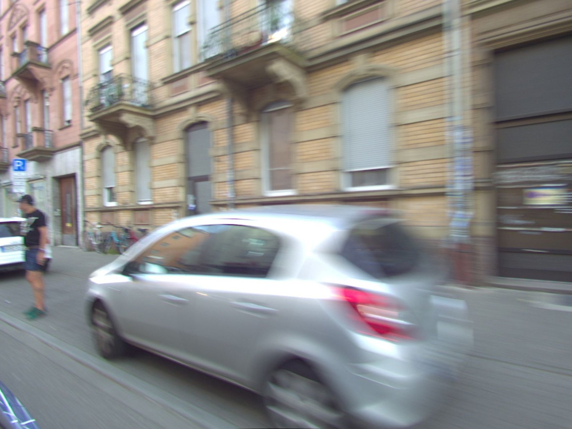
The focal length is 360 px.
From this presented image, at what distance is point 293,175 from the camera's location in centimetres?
830

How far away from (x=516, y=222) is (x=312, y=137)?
13.1 feet

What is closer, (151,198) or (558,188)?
(558,188)

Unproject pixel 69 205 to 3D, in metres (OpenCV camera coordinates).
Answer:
(-9.51, -0.41, 15.51)

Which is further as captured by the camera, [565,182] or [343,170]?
[343,170]

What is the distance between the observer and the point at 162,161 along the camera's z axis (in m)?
10.8

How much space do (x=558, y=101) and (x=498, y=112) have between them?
2.54 ft

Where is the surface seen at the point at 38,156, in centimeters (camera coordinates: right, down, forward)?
(-1073, -246, 1529)

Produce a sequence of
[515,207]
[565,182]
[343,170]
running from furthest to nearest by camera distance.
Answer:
[343,170], [515,207], [565,182]

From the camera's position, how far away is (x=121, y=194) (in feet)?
40.4

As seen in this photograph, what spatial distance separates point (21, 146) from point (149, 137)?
9.49 metres

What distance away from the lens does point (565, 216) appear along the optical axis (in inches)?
210

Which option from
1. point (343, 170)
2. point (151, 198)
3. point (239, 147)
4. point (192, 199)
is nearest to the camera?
point (343, 170)

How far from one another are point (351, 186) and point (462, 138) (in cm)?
225

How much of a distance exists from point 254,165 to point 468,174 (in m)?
4.70

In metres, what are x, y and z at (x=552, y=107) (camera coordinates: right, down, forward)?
(3.98, -1.56, 5.38)

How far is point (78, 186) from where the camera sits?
1411 centimetres

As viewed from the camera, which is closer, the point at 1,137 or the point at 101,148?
the point at 101,148

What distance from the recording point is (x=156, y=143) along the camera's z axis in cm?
1095

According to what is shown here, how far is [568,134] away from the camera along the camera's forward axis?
528 cm

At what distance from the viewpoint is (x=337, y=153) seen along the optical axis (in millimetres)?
7350

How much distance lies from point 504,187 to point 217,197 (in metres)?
6.42

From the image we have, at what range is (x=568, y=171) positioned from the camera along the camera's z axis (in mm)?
5302
